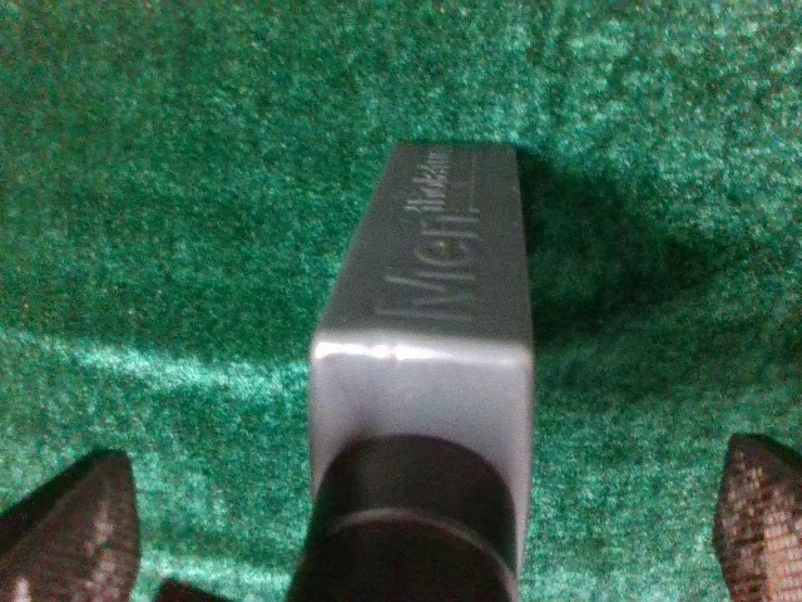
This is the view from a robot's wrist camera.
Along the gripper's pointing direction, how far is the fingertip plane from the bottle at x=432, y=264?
22 mm
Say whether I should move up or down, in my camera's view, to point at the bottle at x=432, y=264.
up
